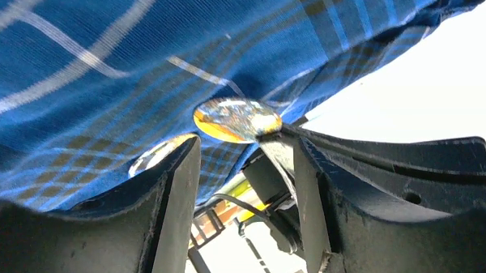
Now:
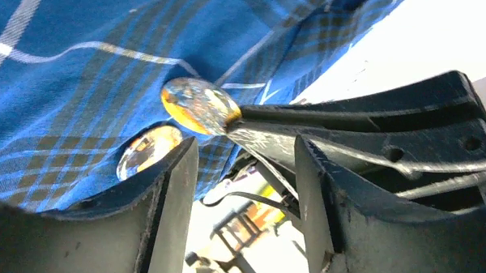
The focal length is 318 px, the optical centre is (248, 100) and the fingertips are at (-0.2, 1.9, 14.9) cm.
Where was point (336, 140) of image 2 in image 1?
[362, 173]
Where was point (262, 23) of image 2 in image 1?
[324, 54]
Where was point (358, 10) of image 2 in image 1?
[389, 44]
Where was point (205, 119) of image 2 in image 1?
[243, 131]
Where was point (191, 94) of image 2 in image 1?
[228, 111]
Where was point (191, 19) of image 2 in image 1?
[258, 44]
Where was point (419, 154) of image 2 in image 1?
[435, 203]
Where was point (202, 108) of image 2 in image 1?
[241, 122]
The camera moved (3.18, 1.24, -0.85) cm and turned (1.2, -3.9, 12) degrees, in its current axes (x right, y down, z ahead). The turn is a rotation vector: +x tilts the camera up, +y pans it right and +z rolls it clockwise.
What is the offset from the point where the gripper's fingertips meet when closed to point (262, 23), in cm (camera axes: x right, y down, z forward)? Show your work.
Match in image 1: (324, 54)
Lens distortion: small
Without the rotation = (324, 54) rotated by (-1.2, 3.9, -12) degrees = (336, 43)
Parallax in x = 336 - 262 = 74 px
Pixels from centre = 336 - 248 = 88 px
Depth = (focal length * move right - pixels from centre * move ahead) / parallax = (318 * 3.18 - 88 * (-0.85)) / 74 = (1011.24 - (-74.8)) / 74 = 1086.04 / 74 = 14.7 cm
Right of the camera = (x - centre x) * depth / focal length = (262 - 248) * 14.7 / 318 = 0.6 cm
Down from the camera = (y - centre y) * depth / focal length = (23 - 100) * 14.7 / 318 = -3.6 cm
Offset = (right, down, depth) - fingertips = (0.6, -3.6, 14.7) - (-0.2, 1.9, 14.9) = (0.8, -5.5, -0.2) cm
Between the fingers? no
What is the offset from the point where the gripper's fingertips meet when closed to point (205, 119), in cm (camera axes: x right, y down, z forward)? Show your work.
Match in image 1: (243, 131)
Lens distortion: small
Without the rotation = (243, 131) rotated by (-1.2, 3.9, -12) degrees = (272, 136)
Parallax in x = 272 - 205 = 67 px
Pixels from centre = 272 - 248 = 24 px
Depth = (focal length * move right - pixels from centre * move ahead) / parallax = (318 * 3.18 - 24 * (-0.85)) / 67 = (1011.24 - (-20.4)) / 67 = 1031.64 / 67 = 15.4 cm
Right of the camera = (x - centre x) * depth / focal length = (205 - 248) * 15.4 / 318 = -2.1 cm
Down from the camera = (y - centre y) * depth / focal length = (119 - 100) * 15.4 / 318 = 0.9 cm
Offset = (right, down, depth) - fingertips = (-2.1, 0.9, 15.4) - (-0.2, 1.9, 14.9) = (-1.9, -1.0, 0.5) cm
Between the fingers? maybe
